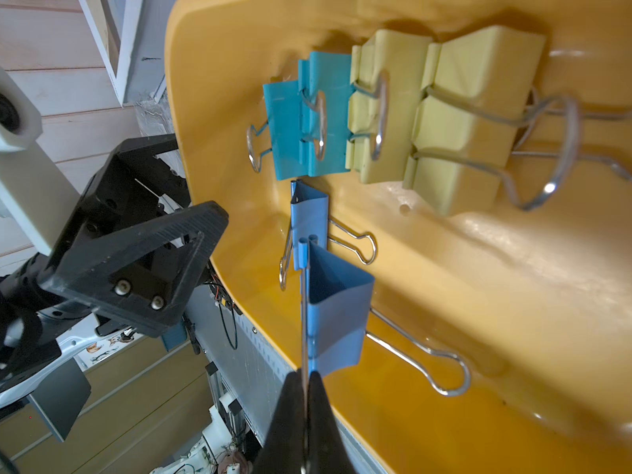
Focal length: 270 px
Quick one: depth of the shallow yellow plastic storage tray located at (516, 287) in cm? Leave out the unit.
11.4
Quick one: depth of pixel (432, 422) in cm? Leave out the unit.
12.5
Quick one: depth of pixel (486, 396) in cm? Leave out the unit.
13.2
